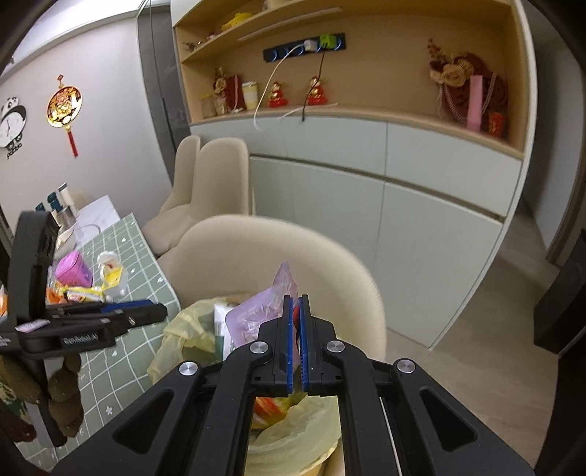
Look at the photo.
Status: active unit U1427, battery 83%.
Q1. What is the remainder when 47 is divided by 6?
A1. The remainder is 5.

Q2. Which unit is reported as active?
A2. U1427

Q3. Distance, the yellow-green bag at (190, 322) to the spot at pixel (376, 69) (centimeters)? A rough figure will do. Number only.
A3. 101

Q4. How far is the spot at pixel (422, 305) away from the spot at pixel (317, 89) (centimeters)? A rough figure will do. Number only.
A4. 104

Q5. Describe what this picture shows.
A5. A black robotic gripper reaches toward a lined bin of packaging in front of a beige chair, with a checked table to the left and cabinets and shelves behind.

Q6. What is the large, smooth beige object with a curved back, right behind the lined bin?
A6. It is a chair.

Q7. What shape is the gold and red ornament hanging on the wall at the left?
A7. Mostly round

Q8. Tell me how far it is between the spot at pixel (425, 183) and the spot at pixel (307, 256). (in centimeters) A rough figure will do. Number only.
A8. 52

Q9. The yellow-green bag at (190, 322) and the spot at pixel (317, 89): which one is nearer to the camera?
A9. yellow-green bag at (190, 322)

